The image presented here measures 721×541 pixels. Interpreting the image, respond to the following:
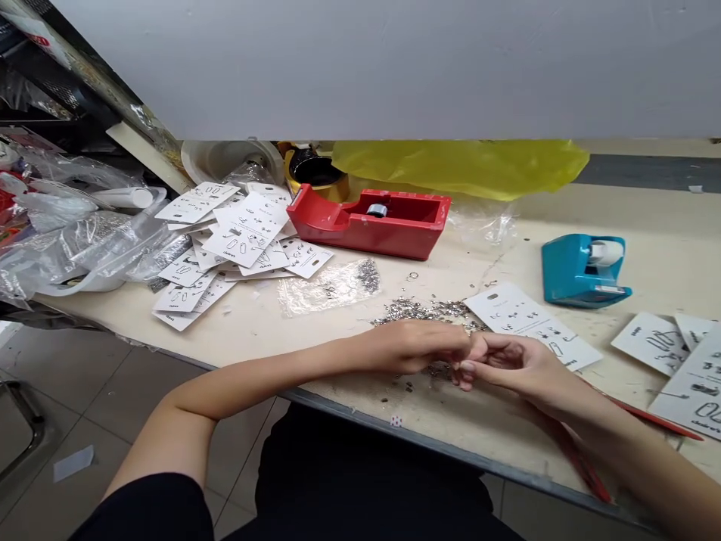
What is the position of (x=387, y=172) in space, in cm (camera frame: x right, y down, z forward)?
(3.7, -18.4, 34.7)

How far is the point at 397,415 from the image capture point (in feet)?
0.92

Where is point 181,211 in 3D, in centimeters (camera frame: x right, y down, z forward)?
(-26.4, -11.7, 31.9)

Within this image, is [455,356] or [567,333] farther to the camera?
[567,333]

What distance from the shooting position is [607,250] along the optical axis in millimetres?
305

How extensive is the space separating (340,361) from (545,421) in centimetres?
23.1

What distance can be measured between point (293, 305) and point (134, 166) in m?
0.44

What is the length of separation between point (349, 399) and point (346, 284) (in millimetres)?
193

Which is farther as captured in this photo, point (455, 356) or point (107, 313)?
point (107, 313)

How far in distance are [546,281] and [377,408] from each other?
0.30 meters

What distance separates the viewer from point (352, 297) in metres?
0.35

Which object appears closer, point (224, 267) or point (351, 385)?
point (351, 385)

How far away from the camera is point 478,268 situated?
0.37m

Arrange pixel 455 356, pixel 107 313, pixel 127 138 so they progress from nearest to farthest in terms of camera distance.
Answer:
1. pixel 455 356
2. pixel 127 138
3. pixel 107 313

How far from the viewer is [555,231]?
0.40 m

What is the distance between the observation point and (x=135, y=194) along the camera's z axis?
335 millimetres

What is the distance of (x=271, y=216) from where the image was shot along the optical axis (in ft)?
1.12

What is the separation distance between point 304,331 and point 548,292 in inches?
12.67

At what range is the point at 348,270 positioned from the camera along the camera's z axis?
1.204 feet

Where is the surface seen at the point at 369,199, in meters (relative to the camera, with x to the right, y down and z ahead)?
(0.010, -0.125, 0.322)

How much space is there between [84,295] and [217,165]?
1.282 feet

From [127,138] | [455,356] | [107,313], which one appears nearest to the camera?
[455,356]

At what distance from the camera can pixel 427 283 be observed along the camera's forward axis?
1.175ft
